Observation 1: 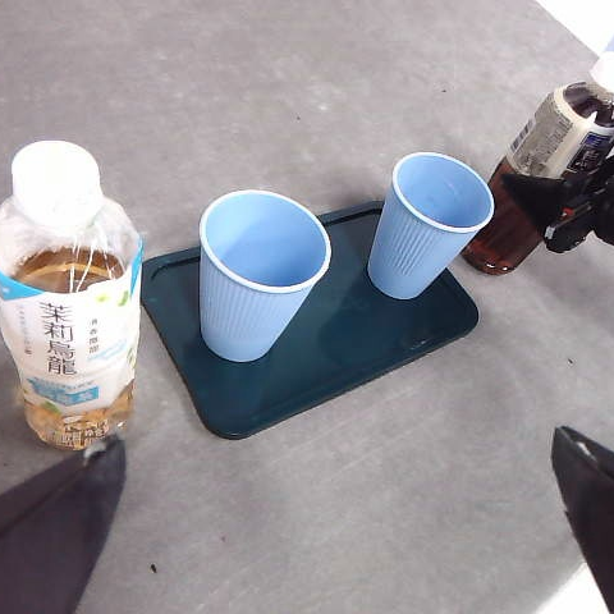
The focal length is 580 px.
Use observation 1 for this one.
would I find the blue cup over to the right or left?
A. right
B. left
A.
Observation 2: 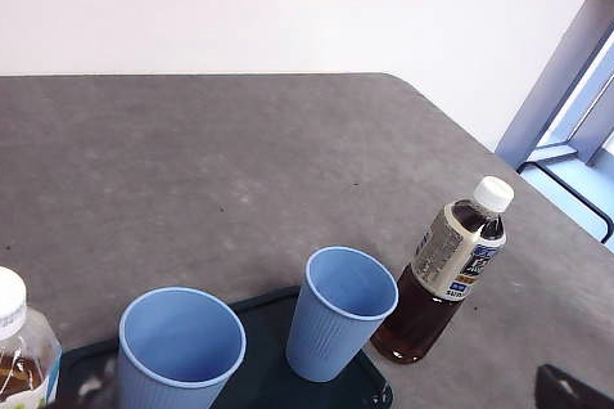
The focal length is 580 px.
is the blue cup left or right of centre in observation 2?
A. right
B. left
B.
